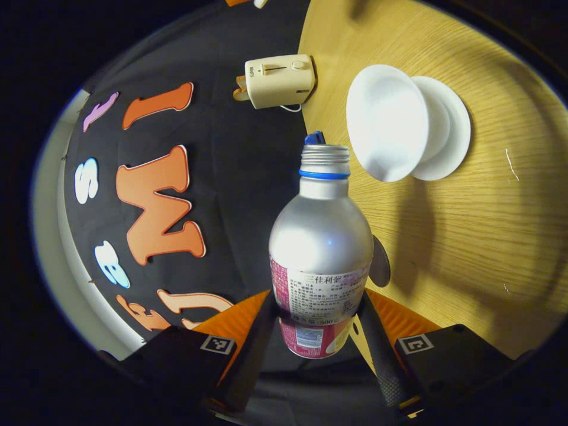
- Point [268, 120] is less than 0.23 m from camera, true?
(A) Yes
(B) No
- B
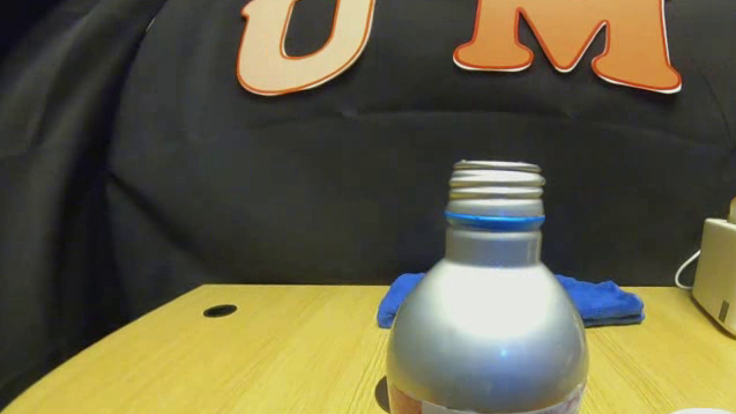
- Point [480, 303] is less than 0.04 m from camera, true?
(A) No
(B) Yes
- A
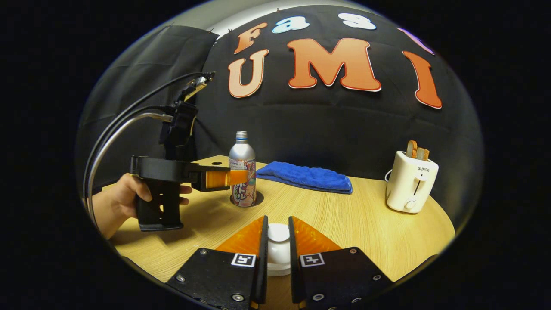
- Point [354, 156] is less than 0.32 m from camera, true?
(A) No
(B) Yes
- A
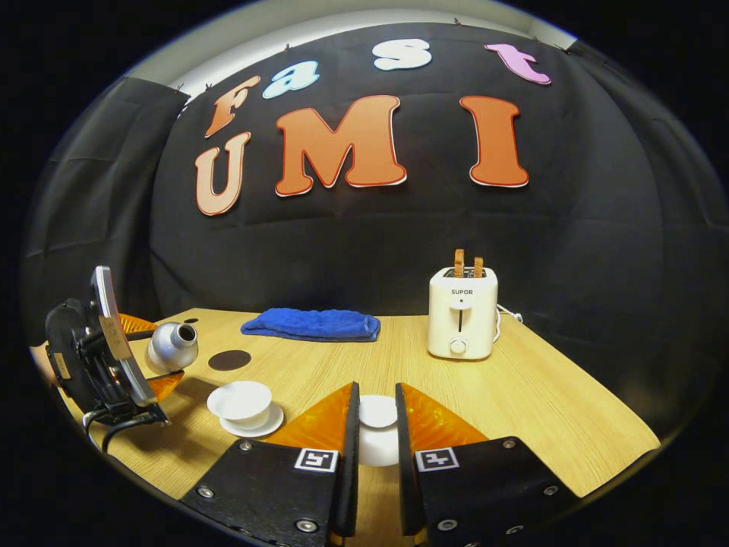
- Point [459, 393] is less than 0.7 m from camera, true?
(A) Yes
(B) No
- A
